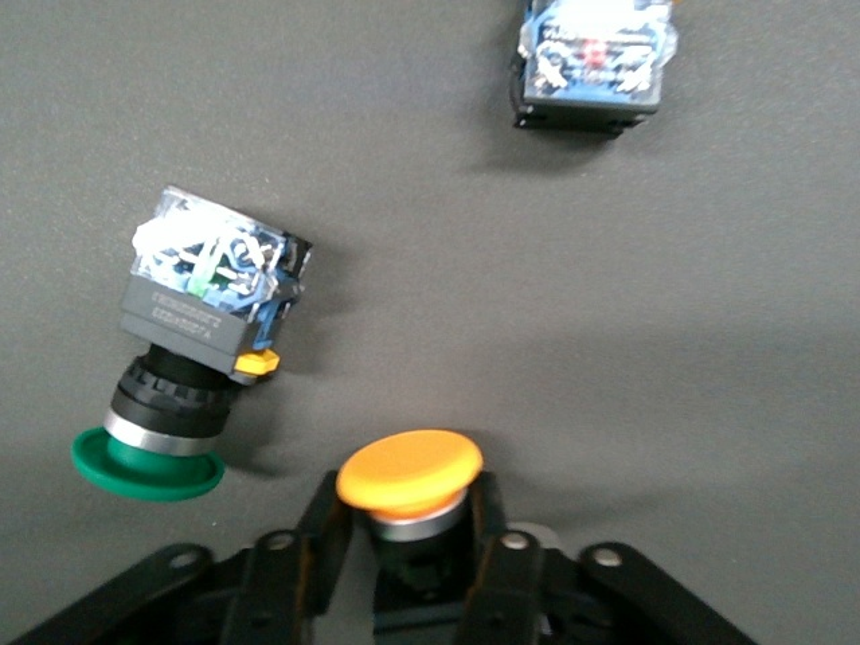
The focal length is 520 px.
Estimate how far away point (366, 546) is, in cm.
16.7
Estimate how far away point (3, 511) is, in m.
0.168
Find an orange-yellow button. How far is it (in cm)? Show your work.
Location: (407, 476)
Edge pixels: (339, 474), (477, 474)
Size in pixels = 477 - 339 = 138 px
Real size ≈ 3.8 cm
Distance = focal length * real size / size in pixels = 520 * 3.8 / 138 = 14.3 cm
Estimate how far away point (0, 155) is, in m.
0.156
